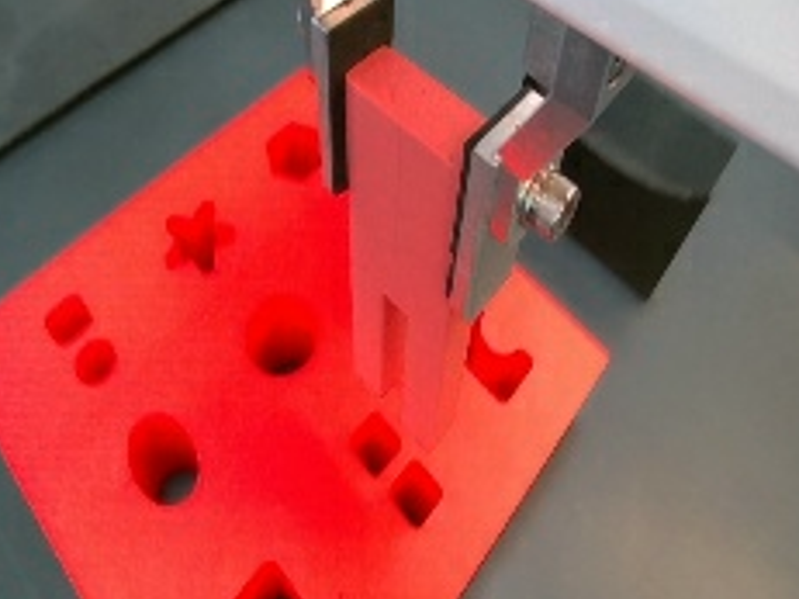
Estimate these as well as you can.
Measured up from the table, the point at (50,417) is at 4.9 centimeters.
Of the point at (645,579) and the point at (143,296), the point at (645,579) is lower.
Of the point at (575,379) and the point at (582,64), the point at (575,379) is lower.
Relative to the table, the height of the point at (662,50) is 23.3 centimeters.
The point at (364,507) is 4.8 centimeters above the table.
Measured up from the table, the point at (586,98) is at 20.7 centimeters.
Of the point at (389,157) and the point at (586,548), the point at (586,548) is lower.
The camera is 27.2 centimeters above the table.
